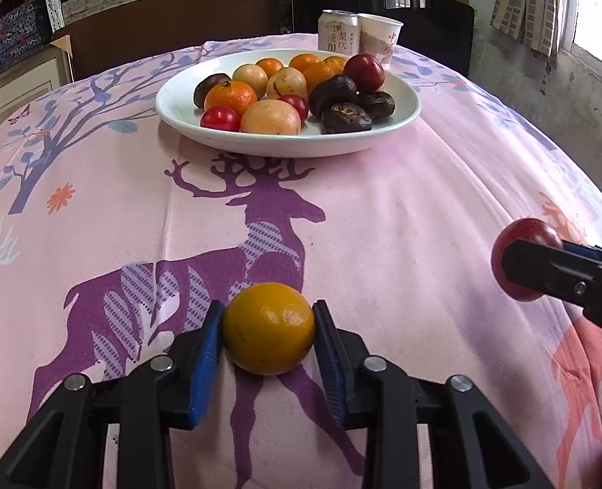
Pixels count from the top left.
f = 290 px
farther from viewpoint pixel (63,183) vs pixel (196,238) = pixel (63,183)
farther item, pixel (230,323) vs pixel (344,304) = pixel (344,304)
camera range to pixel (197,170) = 0.203 meters
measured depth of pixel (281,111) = 0.192 meters
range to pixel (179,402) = 0.064 meters
